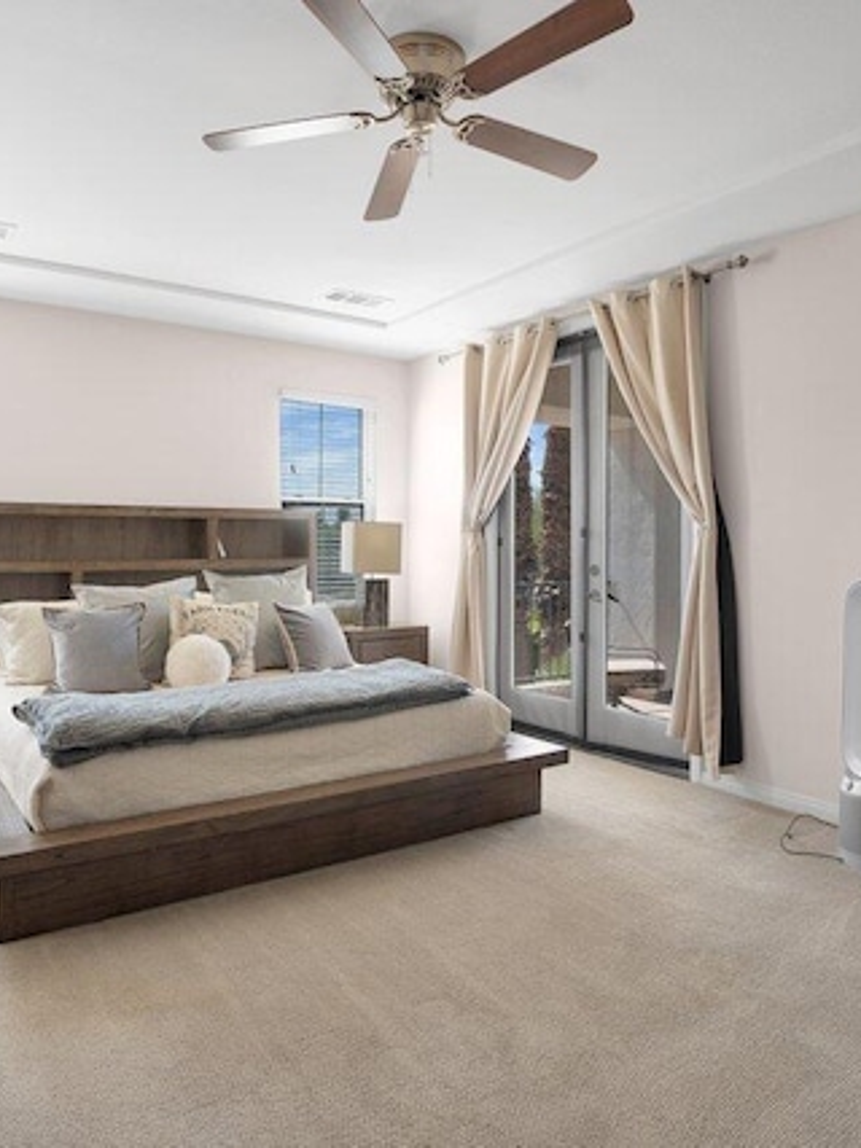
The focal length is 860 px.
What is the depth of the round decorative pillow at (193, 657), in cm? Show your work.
Opposite edges: (164, 661), (232, 661)
Real span ≈ 32.5 cm
Span in pixels = 232 - 164 = 68 px
Distance from the camera = focal length * real span / span in pixels = 860 * 32.5 / 68 = 411.0 cm
